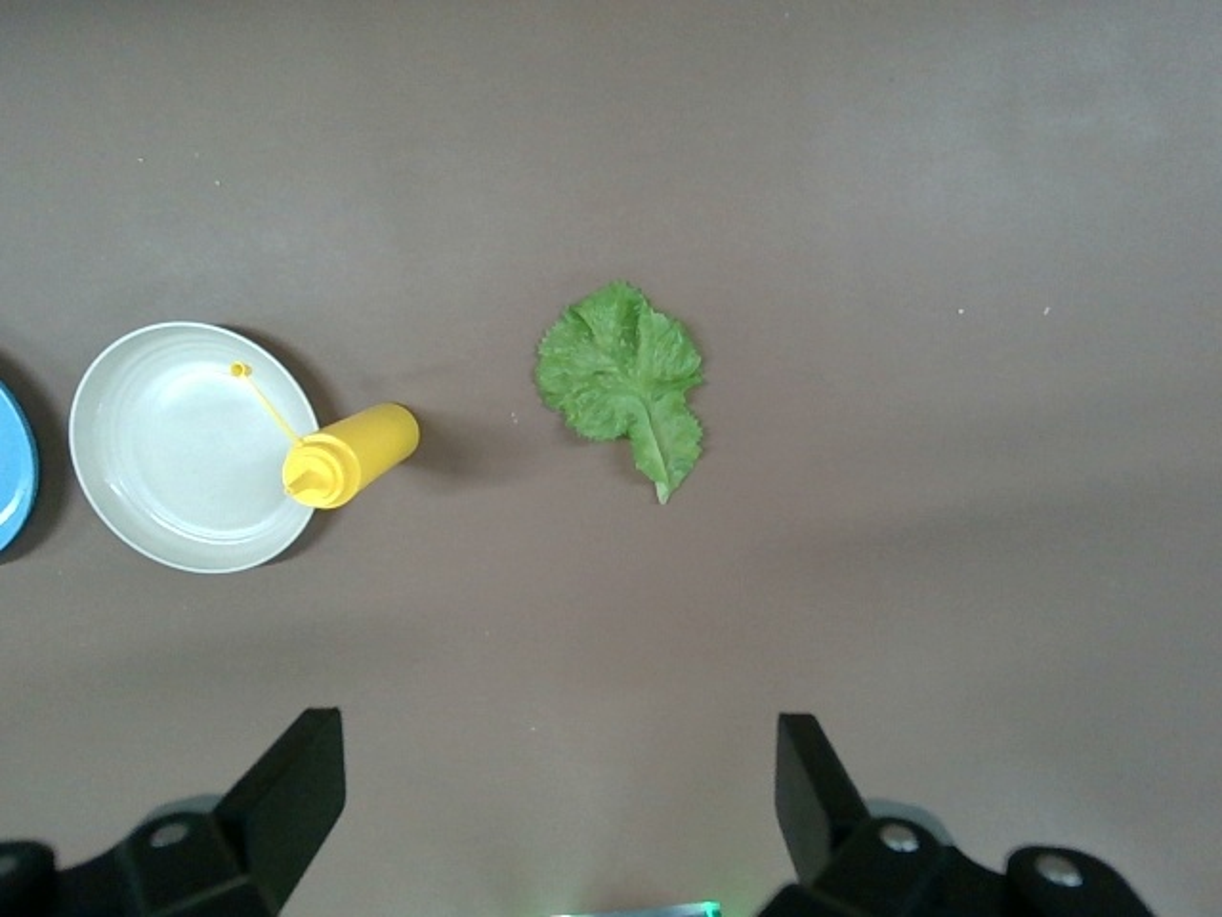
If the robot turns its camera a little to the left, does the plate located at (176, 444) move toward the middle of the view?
yes

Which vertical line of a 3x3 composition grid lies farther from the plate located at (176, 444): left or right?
right

